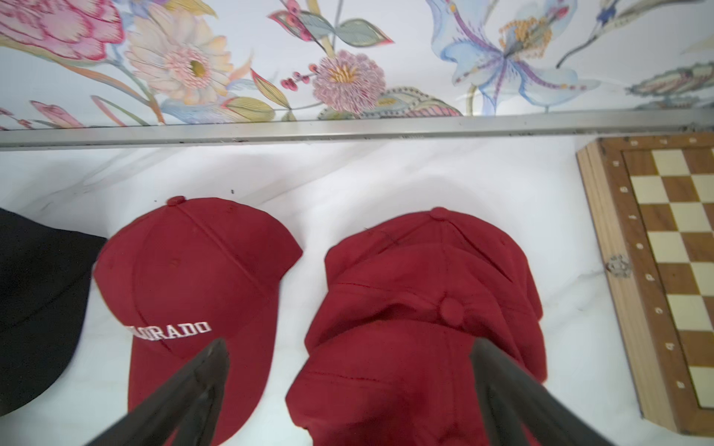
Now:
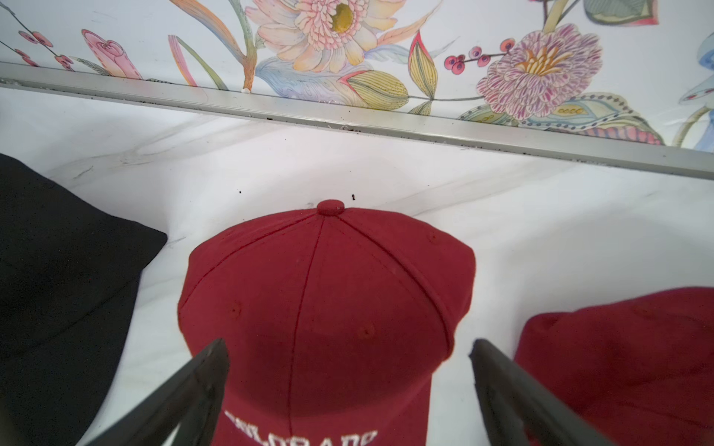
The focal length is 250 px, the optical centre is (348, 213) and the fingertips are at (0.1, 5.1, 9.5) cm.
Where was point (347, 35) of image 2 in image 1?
[207, 78]
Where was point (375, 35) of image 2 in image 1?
[225, 75]
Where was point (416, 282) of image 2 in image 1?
[210, 237]
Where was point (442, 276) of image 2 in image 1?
[231, 232]
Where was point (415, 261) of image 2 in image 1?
[212, 225]
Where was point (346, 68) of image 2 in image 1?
[220, 98]
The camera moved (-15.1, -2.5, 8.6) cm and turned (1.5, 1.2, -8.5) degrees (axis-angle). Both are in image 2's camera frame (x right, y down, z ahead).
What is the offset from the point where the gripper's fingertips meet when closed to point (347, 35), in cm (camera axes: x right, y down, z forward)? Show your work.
In image 1: (207, 78)
Lens distortion: small
Corrected for the turn = (207, 78) rotated by (-1.5, -1.2, 8.5) degrees = (223, 65)
Shift in x = 223 - 347 = -124 px
Pixels from centre = 223 - 348 = -125 px
Depth = (focal length × move right - pixels from centre × move ahead) / shift = (250 × (-15.1) - (-125) × 8.6) / (-124) = (-3775 - (-1075)) / (-124) = -2700 / (-124) = 21.8 cm
Right of the camera ≈ -0.1 cm
Down from the camera ≈ -14.5 cm
From the fingertips = (right, down, depth) - fingertips = (-0.1, -14.5, 21.8) - (0.1, 5.1, 9.5) = (-0.2, -19.6, 12.3) cm
Is that point where the fingertips would close? no
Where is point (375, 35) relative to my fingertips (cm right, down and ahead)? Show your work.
In image 1: (225, 75)
Lens distortion: small
Corrected for the turn = (225, 75) rotated by (-1.5, -1.2, 8.5) degrees = (242, 65)
Shift in x = 242 - 375 = -133 px
Pixels from centre = 242 - 348 = -106 px
Depth = (focal length × move right - pixels from centre × move ahead) / shift = (250 × (-15.1) - (-106) × 8.6) / (-133) = (-3775 - (-911.6)) / (-133) = -2863.4 / (-133) = 21.5 cm
Right of the camera ≈ 2.3 cm
Down from the camera ≈ -14.3 cm
From the fingertips = (right, down, depth) - fingertips = (2.3, -14.3, 21.5) - (0.1, 5.1, 9.5) = (2.2, -19.4, 12.0) cm
Is that point where the fingertips would close? no
